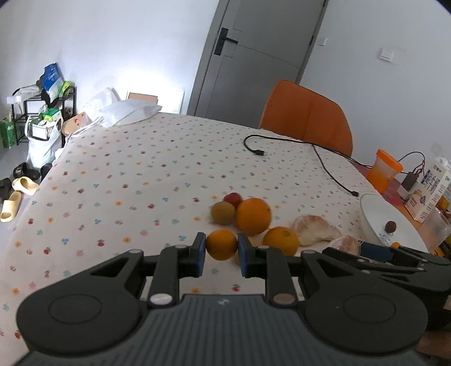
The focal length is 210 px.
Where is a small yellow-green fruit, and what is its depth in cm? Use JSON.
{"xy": [223, 211], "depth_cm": 22.7}
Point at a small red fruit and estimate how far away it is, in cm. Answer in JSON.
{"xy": [234, 197], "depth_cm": 24.8}
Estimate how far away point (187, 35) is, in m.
1.273
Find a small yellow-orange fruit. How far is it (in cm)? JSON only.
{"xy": [221, 245], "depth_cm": 13.6}
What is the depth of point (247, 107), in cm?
173.6
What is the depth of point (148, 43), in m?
1.249
